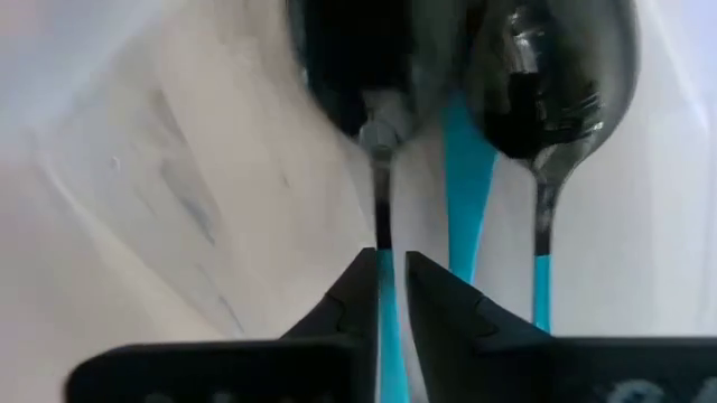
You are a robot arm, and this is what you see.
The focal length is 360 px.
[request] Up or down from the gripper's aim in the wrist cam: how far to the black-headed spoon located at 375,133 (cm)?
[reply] 3.9 up
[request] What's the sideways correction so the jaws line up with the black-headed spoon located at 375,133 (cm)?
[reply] 0.8 to the left
